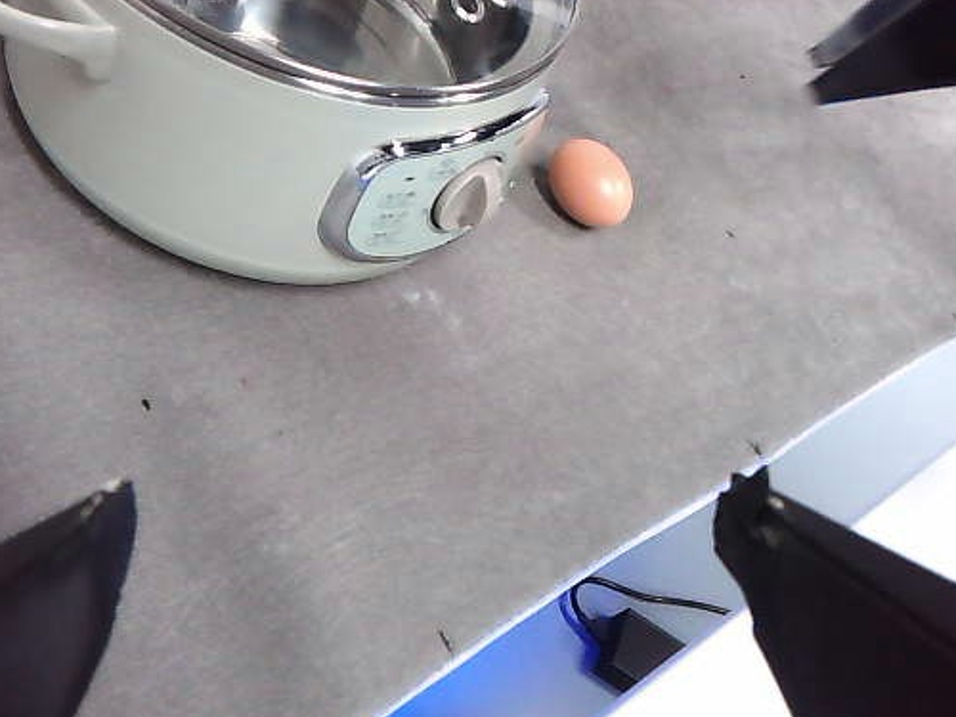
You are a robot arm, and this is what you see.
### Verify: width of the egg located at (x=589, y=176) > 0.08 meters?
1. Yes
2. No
2

